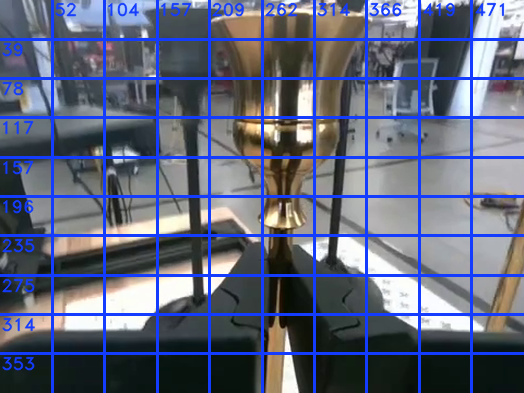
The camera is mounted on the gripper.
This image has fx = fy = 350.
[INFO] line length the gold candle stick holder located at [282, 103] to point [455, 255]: 232 centimetres
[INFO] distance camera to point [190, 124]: 16 centimetres
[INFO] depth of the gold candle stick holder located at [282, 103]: 8 centimetres
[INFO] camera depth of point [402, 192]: 296 centimetres
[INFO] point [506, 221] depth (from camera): 248 centimetres
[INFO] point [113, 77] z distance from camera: 389 centimetres
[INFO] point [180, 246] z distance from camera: 57 centimetres
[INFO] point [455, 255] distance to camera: 209 centimetres
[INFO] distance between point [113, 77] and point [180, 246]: 392 centimetres
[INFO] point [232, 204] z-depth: 277 centimetres
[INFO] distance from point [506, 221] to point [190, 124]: 287 centimetres
